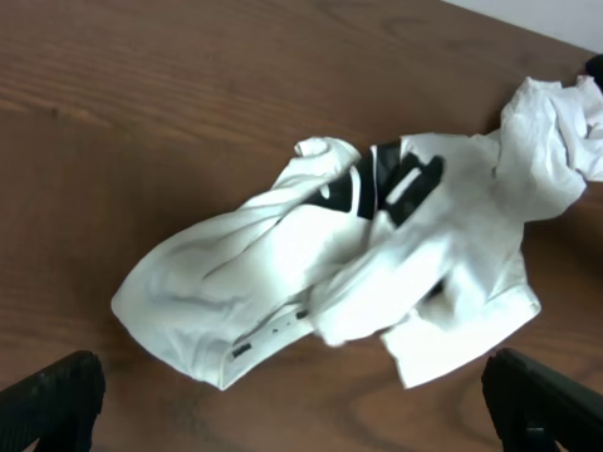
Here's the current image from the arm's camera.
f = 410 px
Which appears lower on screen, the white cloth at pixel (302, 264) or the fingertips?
In the image, the fingertips appear lower than the white cloth at pixel (302, 264).
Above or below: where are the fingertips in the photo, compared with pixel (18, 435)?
In the photo, the fingertips are above pixel (18, 435).
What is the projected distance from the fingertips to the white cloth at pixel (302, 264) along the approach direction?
Approx. 19 centimeters.
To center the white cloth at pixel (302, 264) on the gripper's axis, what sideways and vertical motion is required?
Right by 1 centimeter / down by 9 centimeters.
